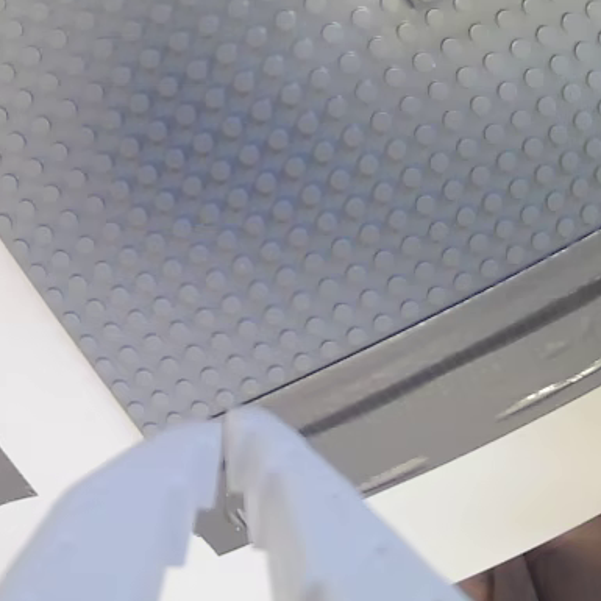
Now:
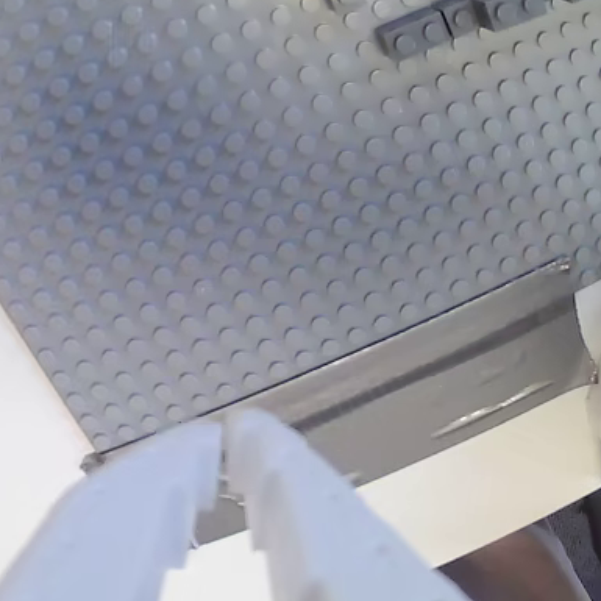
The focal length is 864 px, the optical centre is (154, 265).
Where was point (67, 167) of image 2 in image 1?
[92, 148]
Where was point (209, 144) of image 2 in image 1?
[235, 113]
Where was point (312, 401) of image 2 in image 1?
[369, 382]
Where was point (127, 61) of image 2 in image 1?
[141, 34]
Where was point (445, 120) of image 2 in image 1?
[483, 73]
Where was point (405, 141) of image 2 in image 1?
[441, 97]
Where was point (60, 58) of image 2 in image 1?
[73, 35]
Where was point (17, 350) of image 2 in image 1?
[60, 338]
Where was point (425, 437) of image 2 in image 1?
[491, 417]
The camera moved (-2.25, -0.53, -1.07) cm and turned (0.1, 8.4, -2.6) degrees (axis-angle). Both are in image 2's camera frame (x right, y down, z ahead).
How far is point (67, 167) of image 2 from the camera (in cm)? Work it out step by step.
Match in image 1: (92, 148)
Lens distortion: small
Corrected for the turn = (92, 148) rotated by (-0.1, -8.4, 2.6) degrees = (-32, 141)
Parallax in x = -32 − 67 = -99 px
Pixels from centre = -32 − 154 = -186 px
Depth = (focal length × move right − pixels from centre × move ahead) ÷ parallax = (864 × (-2.25) − (-186) × (-1.07)) ÷ (-99) = (-1944 − 199.02) ÷ (-99) = -2143.02 ÷ (-99) = 21.6 cm
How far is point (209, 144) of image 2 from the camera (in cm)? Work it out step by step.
Match in image 1: (235, 113)
Lens distortion: small
Corrected for the turn = (235, 113) rotated by (-0.1, -8.4, 2.6) degrees = (115, 116)
Parallax in x = 115 − 209 = -94 px
Pixels from centre = 115 − 154 = -39 px
Depth = (focal length × move right − pixels from centre × move ahead) ÷ parallax = (864 × (-2.25) − (-39) × (-1.07)) ÷ (-94) = (-1944 − 41.73) ÷ (-94) = -1985.73 ÷ (-94) = 21.1 cm
